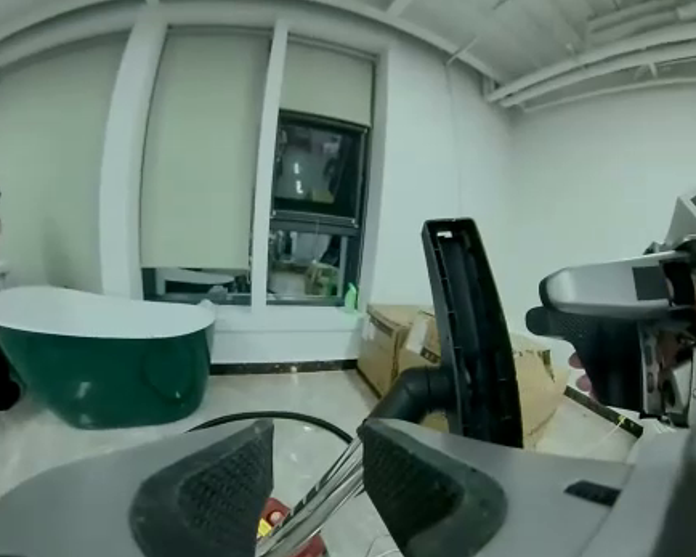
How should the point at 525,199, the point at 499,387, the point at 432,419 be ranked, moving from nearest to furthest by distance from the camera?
the point at 499,387, the point at 432,419, the point at 525,199

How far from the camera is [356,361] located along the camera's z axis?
1.758 meters

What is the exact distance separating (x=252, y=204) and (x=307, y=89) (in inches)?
38.14

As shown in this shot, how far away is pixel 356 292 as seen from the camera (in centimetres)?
180.8

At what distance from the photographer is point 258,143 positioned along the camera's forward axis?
1363mm

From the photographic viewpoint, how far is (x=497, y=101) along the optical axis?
1925 mm

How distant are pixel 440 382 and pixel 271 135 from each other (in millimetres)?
1636

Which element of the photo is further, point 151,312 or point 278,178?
point 278,178

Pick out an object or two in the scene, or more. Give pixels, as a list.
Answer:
- metal wand (313, 516)

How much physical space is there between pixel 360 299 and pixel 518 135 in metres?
2.275

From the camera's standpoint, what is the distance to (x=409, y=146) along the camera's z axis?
1.691m

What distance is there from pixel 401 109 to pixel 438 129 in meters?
0.350

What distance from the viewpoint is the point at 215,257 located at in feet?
4.782

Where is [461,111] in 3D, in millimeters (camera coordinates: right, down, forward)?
(998, -1441, 1838)

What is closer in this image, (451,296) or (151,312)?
(451,296)

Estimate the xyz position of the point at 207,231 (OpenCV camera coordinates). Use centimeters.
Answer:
(-90.3, -32.0, 141.6)

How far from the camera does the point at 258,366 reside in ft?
4.924

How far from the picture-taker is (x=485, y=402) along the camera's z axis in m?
0.150
